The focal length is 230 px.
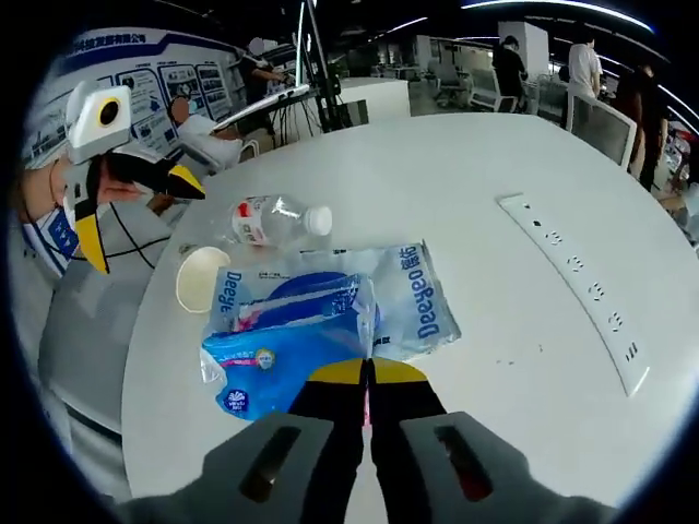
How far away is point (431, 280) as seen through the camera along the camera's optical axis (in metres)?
0.174

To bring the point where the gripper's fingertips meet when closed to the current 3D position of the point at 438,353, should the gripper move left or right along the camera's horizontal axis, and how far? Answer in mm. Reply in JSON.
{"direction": "right", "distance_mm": 45}

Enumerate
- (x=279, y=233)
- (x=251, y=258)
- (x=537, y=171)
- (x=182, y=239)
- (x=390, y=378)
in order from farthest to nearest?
(x=182, y=239) → (x=537, y=171) → (x=251, y=258) → (x=279, y=233) → (x=390, y=378)

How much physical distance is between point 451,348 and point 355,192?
0.243m

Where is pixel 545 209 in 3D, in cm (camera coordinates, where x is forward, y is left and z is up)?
(23.8, -24.9, 6.1)

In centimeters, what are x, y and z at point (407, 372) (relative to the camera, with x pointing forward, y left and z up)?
(8.8, -1.9, -5.1)

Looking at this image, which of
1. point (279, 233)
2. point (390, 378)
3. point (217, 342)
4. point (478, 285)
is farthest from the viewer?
point (279, 233)

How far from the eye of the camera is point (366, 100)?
63.09 inches

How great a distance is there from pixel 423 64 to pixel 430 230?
5485 millimetres

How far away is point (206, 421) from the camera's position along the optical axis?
0.128 m

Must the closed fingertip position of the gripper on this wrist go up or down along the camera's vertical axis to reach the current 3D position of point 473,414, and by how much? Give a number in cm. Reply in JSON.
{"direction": "down", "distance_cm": 5.5}

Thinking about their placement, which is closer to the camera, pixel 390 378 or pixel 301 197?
pixel 390 378

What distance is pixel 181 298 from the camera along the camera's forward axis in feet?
0.590

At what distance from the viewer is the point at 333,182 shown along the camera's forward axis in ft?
1.165

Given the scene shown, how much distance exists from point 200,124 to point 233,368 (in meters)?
1.614

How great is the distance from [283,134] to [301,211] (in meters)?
1.696

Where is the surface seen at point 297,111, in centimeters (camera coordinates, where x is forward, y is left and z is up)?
(149.3, 50.5, 110.1)

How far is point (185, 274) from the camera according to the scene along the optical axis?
0.181 m

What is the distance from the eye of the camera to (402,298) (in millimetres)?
178

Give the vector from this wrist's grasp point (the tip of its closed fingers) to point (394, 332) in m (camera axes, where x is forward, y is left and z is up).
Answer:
(0.034, -0.012, -0.002)

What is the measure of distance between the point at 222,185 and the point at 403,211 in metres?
0.458

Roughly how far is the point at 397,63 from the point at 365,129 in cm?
494.9

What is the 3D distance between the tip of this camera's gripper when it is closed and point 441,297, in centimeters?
6.1

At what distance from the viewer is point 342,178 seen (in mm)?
359

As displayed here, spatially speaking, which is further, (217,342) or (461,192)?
(461,192)

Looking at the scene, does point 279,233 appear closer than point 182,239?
Yes

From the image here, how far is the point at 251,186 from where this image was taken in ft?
1.374
